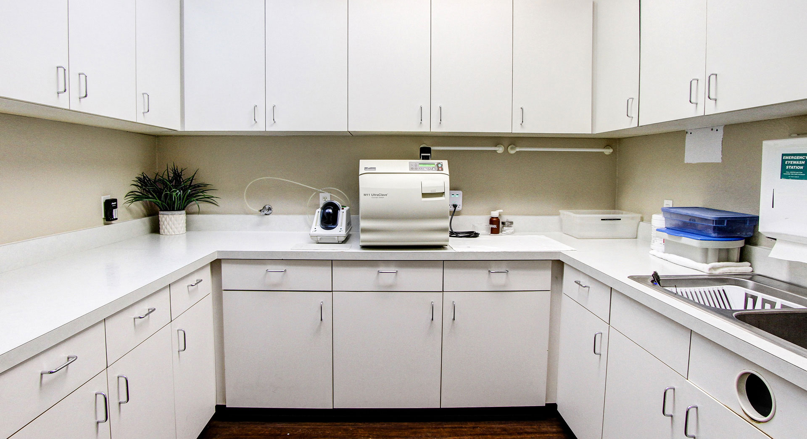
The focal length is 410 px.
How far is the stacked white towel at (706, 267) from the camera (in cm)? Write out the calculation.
Edge pixels: (651, 254), (752, 267)
Real size ≈ 37.9 cm
Size in the image = √((752 - 651)² + (267 - 254)²) = 102 px
Depth = focal length × real size / size in the image = 410 × 37.9 / 102 = 152.3 cm
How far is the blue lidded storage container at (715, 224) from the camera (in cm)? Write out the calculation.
Edge pixels: (661, 209), (758, 222)
Real size ≈ 37.3 cm
Size in the image = √((758 - 661)² + (222 - 209)²) = 98 px
Depth = focal length × real size / size in the image = 410 × 37.3 / 98 = 156.1 cm
